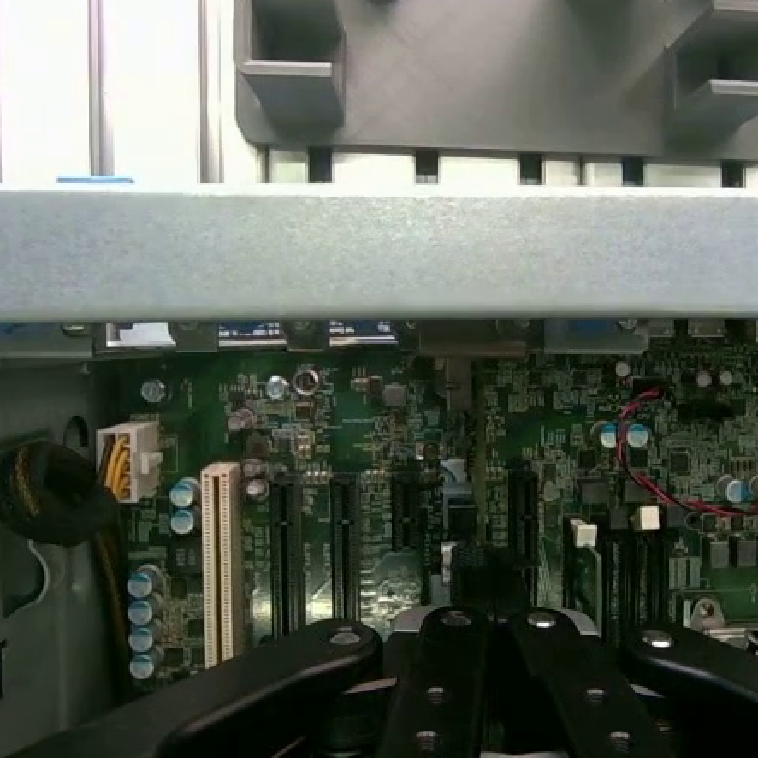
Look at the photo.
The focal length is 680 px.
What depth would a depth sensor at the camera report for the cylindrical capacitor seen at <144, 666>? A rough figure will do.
About 22 centimetres

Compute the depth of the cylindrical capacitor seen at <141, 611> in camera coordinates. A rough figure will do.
About 22 centimetres

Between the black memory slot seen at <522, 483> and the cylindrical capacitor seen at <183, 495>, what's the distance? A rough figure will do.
About 12 centimetres

